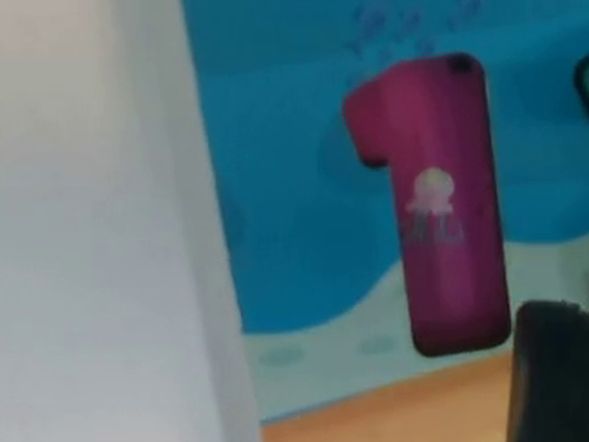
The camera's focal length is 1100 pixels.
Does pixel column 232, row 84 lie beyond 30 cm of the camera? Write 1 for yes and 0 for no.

0

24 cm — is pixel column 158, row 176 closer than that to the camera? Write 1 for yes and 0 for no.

1

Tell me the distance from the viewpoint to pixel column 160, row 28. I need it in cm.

13.6 cm

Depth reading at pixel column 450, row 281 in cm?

13.9 cm

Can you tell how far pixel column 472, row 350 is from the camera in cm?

14.2 cm

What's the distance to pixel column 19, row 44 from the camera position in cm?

13.6 cm

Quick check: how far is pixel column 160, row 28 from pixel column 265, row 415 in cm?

5.1 cm

